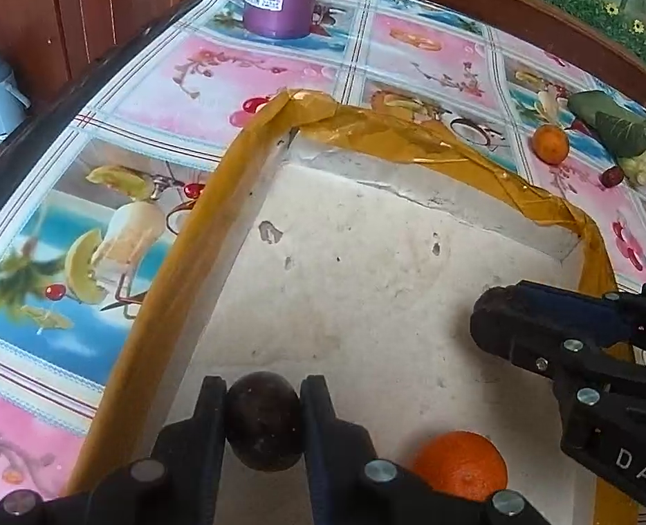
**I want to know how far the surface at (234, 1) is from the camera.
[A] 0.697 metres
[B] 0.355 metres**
B

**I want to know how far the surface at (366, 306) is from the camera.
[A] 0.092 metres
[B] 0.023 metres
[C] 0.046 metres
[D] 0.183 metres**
D

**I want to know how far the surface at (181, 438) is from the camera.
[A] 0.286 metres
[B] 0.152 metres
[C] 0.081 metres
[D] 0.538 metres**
C

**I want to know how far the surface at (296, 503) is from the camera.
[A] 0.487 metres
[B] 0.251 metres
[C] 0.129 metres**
C

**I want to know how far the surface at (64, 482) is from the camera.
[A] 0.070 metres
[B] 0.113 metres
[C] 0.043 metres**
B

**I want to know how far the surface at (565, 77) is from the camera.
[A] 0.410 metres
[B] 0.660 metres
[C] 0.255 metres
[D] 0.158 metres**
A

